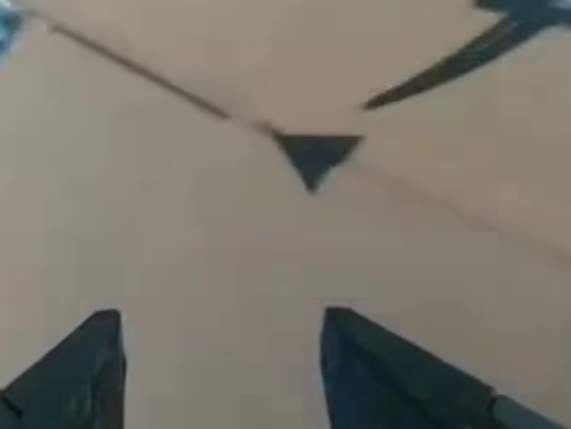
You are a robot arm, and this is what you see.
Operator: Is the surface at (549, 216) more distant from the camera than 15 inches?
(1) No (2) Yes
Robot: 1
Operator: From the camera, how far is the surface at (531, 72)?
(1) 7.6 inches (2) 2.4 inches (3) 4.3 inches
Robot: 1
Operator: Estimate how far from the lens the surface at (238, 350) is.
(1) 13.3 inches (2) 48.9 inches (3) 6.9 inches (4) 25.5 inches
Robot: 3
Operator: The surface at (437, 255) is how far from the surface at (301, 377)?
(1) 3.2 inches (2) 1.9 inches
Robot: 2
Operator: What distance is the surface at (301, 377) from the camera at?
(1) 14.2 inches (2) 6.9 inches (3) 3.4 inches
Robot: 2
